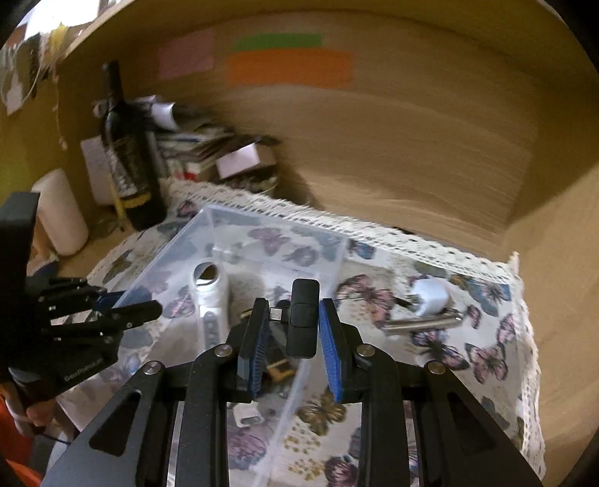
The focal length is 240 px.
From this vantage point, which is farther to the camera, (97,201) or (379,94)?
(97,201)

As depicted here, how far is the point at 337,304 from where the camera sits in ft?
0.811

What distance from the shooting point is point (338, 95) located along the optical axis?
0.294 meters

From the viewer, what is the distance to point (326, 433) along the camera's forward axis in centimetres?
14.5

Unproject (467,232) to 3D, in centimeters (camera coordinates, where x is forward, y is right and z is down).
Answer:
(33.8, 29.5, -2.2)

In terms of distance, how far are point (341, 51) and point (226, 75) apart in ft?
0.646

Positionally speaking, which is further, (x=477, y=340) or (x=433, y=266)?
(x=433, y=266)

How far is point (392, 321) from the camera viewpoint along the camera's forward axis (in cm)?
23.1

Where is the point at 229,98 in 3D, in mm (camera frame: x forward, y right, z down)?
(342, -119, -252)

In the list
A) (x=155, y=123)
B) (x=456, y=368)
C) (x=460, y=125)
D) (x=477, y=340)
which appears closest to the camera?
(x=456, y=368)

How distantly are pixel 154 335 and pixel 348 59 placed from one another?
1.379ft

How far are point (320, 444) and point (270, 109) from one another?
0.433 metres

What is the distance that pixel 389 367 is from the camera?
2.61 inches

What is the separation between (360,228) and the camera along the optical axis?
1.057 feet

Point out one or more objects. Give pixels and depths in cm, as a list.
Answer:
- metal rod (420, 322): 22.4 cm
- white charger plug (430, 298): 21.8 cm
- small black dongle (302, 319): 12.0 cm

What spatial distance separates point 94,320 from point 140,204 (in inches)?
10.01

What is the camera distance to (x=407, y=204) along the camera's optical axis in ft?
1.177

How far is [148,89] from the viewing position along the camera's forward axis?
359mm
